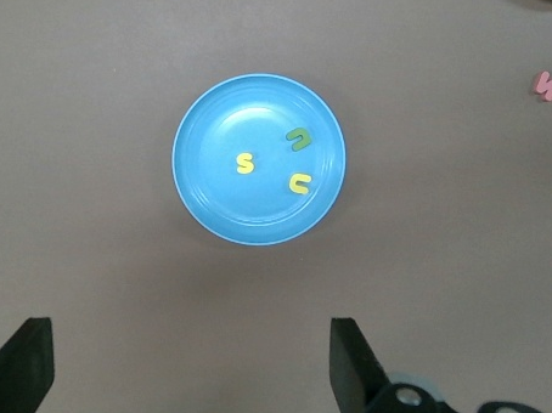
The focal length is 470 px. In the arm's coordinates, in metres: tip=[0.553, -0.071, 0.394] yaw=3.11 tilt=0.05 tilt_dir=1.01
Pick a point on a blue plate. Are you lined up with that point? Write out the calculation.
Blue plate: at (258, 147)
Spot straight below the gripper: (222, 159)
Offset right in the picture ≈ 0.043 m
Offset up in the picture ≈ 0.012 m
Picture right, in the arm's axes = (cos(yaw), sin(yaw)) = (cos(3.11), sin(3.11)) = (-1.000, 0.032)
Picture up, in the arm's axes = (-sin(yaw), cos(yaw)) = (-0.032, -1.000)
Move = offset right · picture right + offset up · picture up = 0.043 · (-1.000, 0.032) + 0.012 · (-0.032, -1.000) = (-0.043, -0.011) m
New position = tip + move = (0.553, -0.071) + (-0.043, -0.011) = (0.510, -0.082) m
Distance to move = √((-0.043)² + (-0.011)²) = 0.044 m
Lined up (within 0.02 m)? 0.044 ≥ 0.02, so no
